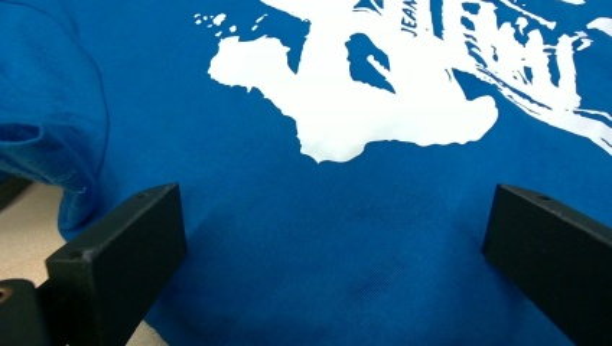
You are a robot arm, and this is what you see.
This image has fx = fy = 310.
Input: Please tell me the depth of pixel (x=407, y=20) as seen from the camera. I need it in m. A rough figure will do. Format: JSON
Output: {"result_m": 0.14}
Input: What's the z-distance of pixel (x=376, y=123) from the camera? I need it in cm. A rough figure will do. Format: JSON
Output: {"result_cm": 12}
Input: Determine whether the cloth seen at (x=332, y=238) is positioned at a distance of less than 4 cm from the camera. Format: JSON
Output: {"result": false}
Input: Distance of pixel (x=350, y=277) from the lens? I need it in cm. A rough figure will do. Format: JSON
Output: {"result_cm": 8}
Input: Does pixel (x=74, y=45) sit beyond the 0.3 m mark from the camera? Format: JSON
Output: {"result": false}
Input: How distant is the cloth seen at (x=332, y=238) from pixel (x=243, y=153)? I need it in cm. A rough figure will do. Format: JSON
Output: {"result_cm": 4}
